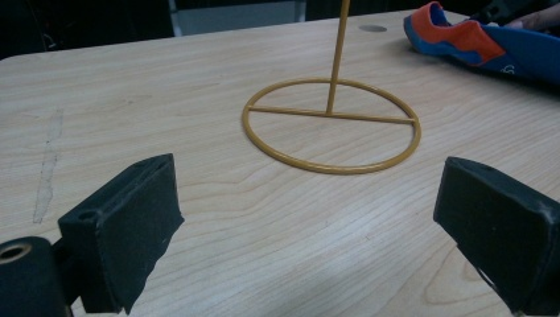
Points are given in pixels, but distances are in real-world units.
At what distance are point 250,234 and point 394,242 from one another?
0.082 m

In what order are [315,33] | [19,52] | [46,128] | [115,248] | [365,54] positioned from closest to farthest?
[115,248]
[46,128]
[365,54]
[315,33]
[19,52]

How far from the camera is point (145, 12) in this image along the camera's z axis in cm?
143.1

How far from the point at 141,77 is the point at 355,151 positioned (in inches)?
10.35

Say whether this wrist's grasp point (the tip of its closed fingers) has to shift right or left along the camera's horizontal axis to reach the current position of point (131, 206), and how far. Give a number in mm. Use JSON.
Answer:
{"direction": "left", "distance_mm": 45}

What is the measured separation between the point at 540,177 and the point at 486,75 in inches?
7.87

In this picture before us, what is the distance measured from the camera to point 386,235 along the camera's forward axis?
16.5 cm

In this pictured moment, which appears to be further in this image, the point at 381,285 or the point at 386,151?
the point at 386,151

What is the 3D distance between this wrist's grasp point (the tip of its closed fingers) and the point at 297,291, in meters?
0.062

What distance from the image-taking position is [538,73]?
309mm

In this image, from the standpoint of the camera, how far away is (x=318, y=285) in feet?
0.464

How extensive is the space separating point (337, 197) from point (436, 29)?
0.299 meters

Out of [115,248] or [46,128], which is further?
[46,128]

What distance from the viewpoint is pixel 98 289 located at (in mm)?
60

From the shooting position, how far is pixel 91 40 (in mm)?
1572

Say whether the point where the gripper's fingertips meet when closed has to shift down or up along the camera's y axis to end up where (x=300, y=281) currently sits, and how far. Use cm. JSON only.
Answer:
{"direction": "down", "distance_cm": 5.4}

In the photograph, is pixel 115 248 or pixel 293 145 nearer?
pixel 115 248

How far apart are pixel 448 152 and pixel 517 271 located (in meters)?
0.183

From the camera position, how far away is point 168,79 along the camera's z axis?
0.329m

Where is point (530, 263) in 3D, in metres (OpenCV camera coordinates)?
(0.055, 0.023, 0.063)

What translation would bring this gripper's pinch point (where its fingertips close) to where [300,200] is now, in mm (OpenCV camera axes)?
(4, 19, 73)

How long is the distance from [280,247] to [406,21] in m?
0.370

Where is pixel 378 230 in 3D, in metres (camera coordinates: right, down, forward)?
(0.058, 0.042, 0.168)

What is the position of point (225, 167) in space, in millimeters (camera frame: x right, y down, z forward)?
(-40, 6, 211)

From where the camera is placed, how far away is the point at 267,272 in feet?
0.481

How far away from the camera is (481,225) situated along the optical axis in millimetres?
77

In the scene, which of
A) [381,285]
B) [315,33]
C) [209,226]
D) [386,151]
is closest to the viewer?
[381,285]
